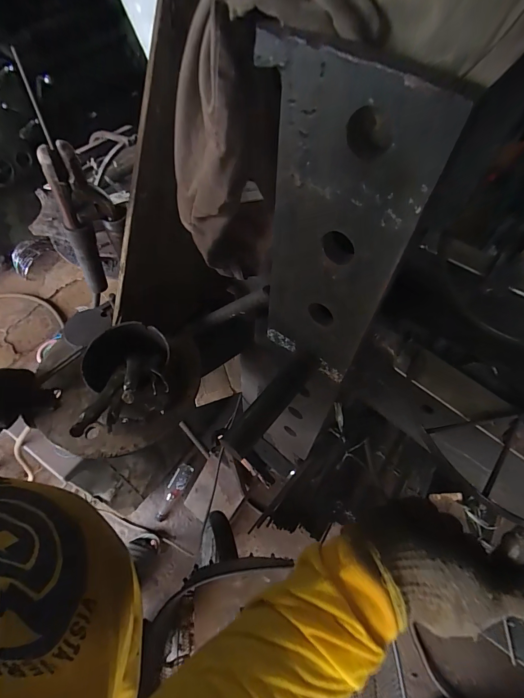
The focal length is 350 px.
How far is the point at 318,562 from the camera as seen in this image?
0.886 feet

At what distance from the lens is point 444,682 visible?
963 millimetres

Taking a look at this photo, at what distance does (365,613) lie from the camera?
9.50 inches

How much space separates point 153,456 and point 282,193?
3.118 ft

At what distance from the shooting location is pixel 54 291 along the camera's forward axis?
1761 mm

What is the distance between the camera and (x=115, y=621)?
31.4 cm

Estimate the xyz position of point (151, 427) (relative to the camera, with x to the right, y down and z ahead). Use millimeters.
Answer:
(-153, 110, 485)

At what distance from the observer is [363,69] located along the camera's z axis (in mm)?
200

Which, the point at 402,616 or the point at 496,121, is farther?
the point at 496,121

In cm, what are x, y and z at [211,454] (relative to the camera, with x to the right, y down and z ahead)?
(-15.3, 32.3, 106.3)

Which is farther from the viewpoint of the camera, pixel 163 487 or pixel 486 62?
pixel 163 487

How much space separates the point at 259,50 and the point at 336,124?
0.229 feet

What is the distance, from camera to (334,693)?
0.742 feet

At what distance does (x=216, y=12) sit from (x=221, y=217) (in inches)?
6.61

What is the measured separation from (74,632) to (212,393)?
0.677 meters

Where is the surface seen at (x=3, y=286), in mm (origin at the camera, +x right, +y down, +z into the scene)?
(-1294, -313, 1752)

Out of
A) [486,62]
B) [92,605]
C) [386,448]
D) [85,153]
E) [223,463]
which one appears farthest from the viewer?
[223,463]

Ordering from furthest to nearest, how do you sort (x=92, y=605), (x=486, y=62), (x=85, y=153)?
(x=85, y=153) > (x=92, y=605) > (x=486, y=62)

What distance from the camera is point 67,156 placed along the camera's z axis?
0.414 m

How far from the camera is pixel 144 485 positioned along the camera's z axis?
110.3 centimetres

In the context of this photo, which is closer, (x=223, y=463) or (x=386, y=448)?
(x=386, y=448)

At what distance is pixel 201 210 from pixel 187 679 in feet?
1.268

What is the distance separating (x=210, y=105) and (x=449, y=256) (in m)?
0.410
